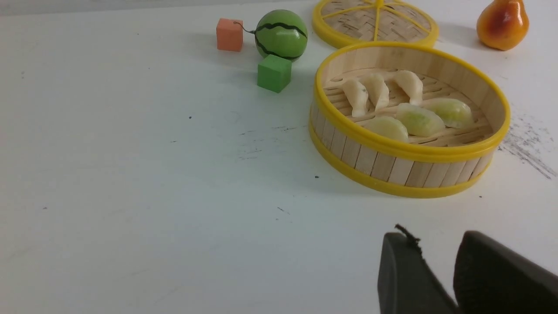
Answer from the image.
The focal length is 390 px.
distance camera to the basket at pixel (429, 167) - 384 mm
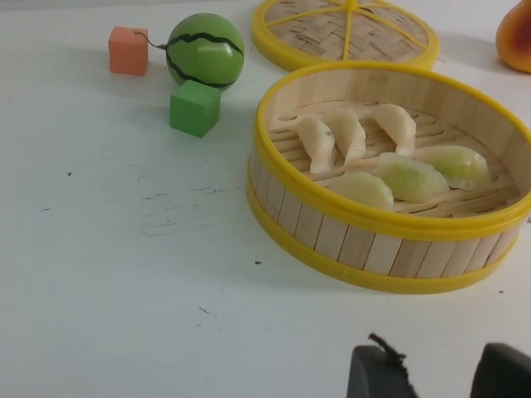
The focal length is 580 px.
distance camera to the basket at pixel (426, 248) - 384 mm
